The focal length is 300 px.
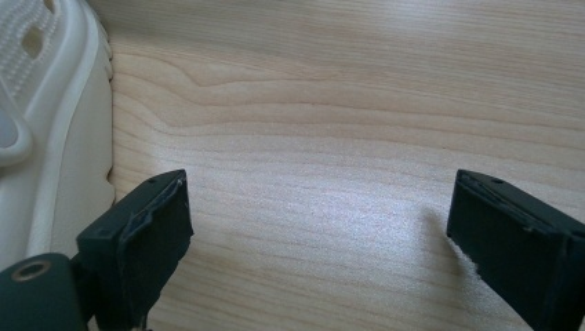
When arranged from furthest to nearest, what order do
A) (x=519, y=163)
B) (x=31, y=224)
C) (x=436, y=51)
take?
(x=436, y=51) > (x=519, y=163) > (x=31, y=224)

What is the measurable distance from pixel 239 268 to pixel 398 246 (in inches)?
2.27

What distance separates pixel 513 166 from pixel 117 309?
135 millimetres

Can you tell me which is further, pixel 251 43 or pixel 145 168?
pixel 251 43

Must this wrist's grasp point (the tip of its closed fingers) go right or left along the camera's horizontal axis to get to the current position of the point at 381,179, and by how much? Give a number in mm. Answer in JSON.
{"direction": "right", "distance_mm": 26}

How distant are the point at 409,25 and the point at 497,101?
5.7cm

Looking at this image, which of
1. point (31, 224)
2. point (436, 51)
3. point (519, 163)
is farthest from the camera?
point (436, 51)

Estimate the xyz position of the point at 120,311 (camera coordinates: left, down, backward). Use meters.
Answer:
(0.035, 0.030, -0.061)

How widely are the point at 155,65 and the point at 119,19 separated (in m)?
0.05

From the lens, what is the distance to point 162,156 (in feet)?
0.44

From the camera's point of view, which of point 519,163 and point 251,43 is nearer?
point 519,163

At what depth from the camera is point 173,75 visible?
154 mm

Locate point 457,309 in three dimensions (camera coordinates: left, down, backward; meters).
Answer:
(-0.053, 0.047, -0.096)

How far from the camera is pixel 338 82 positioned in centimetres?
14.0

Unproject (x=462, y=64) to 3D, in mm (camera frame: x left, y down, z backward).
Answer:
(-78, -46, -136)

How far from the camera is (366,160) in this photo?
12.2 cm

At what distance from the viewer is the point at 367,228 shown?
0.11 m

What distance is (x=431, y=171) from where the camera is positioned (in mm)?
117

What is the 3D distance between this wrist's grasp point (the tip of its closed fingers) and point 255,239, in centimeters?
3.1

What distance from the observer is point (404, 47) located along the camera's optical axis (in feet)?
0.47

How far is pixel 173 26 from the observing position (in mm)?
170

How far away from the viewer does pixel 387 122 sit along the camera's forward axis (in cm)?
12.8

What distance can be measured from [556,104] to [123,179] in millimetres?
186

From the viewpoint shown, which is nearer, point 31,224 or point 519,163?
point 31,224

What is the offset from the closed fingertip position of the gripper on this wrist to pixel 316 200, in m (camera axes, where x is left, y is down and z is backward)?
(-0.001, 0.007, -0.004)

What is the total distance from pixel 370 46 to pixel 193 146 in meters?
0.10

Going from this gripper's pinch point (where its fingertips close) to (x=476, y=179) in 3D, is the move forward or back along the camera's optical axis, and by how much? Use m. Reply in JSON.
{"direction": "back", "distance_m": 0.035}
